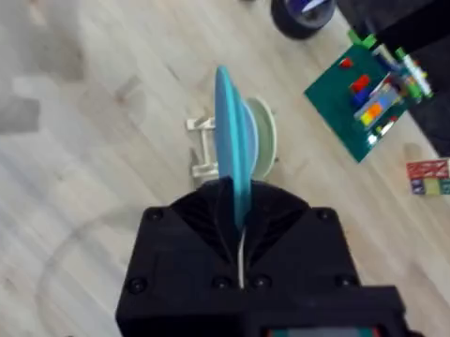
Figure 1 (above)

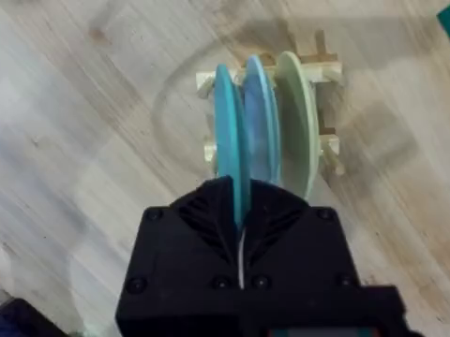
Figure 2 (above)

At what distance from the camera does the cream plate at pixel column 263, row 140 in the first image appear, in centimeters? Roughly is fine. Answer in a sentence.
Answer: The cream plate at pixel column 263, row 140 in the first image sits 43cm from the camera.
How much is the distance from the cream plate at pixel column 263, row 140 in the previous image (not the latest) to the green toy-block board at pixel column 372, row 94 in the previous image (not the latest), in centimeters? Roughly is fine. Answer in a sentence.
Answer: The cream plate at pixel column 263, row 140 in the previous image (not the latest) and the green toy-block board at pixel column 372, row 94 in the previous image (not the latest) are 25cm apart.
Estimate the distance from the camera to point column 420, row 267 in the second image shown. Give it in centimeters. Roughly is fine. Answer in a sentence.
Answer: The camera is separated from point column 420, row 267 in the second image shown by 37cm.
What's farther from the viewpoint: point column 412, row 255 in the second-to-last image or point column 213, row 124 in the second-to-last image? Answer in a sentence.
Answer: Of point column 412, row 255 in the second-to-last image and point column 213, row 124 in the second-to-last image, the more distant from the viewpoint is point column 412, row 255 in the second-to-last image.
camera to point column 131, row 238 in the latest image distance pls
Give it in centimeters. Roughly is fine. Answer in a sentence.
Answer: The estimated depth of point column 131, row 238 in the latest image from the camera is 39cm.
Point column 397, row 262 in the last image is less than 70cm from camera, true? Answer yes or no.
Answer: yes
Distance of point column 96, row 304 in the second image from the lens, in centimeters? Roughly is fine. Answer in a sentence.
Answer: Judging by eye, point column 96, row 304 in the second image is 43cm from the camera.
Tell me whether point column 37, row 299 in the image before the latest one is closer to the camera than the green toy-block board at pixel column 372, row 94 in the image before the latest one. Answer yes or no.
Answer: yes
